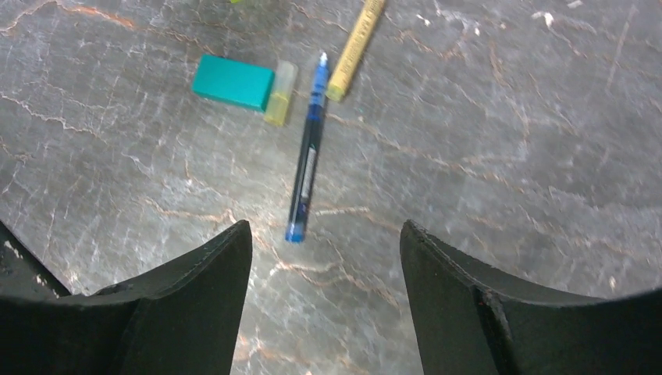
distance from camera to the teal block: 212mm.
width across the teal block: 26mm.
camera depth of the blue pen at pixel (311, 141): 209mm.
